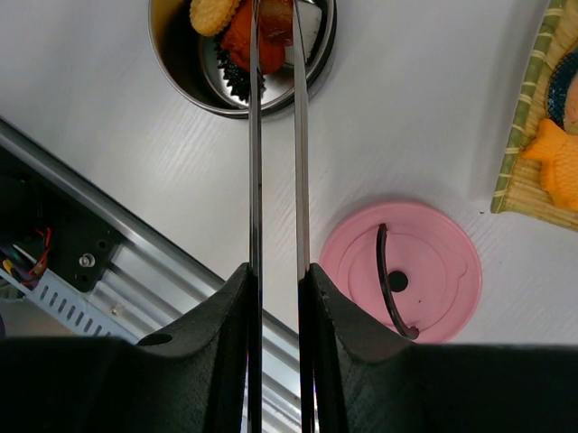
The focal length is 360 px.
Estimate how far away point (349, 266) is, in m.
0.276
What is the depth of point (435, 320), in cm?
27.2
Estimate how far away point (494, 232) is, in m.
0.268
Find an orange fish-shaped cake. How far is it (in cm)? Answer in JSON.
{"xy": [554, 148], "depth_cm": 22.0}
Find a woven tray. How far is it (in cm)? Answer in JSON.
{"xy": [518, 193], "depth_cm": 23.6}
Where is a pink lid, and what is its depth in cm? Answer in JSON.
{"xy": [428, 250], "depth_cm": 26.4}
